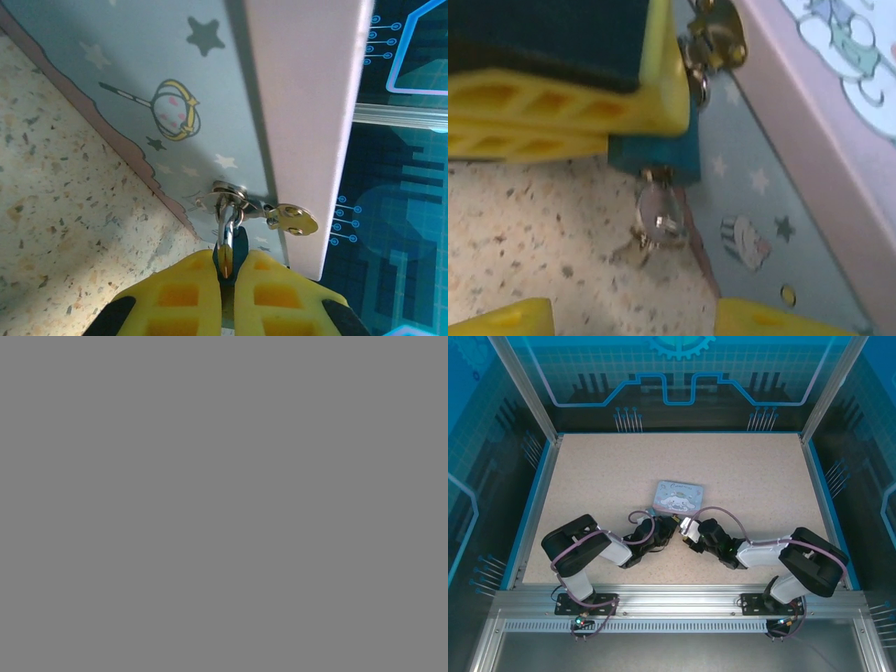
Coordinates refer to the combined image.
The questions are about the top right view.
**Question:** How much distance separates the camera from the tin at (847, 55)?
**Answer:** 10.6 centimeters

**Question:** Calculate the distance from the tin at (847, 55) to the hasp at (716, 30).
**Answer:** 3.1 centimeters

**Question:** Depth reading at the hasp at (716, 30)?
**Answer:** 10.8 centimeters

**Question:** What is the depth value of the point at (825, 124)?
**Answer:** 9.6 centimeters

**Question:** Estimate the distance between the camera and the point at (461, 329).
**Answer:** 7.3 centimeters

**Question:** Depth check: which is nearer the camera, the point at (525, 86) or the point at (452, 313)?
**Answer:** the point at (525, 86)

